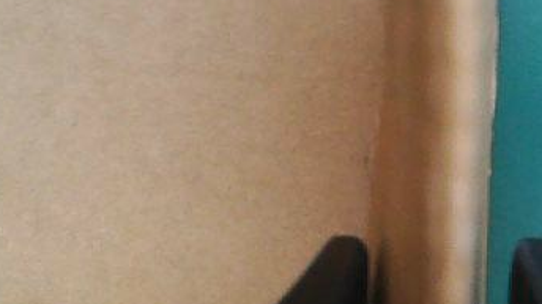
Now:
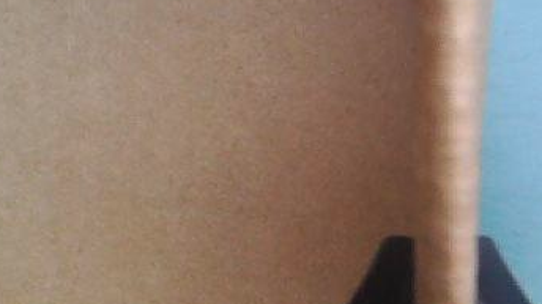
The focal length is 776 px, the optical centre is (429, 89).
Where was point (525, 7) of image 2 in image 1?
out of view
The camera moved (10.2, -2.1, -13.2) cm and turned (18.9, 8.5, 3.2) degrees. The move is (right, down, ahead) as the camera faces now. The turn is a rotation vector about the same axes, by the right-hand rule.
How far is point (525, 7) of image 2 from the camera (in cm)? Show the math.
In image 1: out of view, so can't triangulate
Depth by eye ≈ 29.8 cm
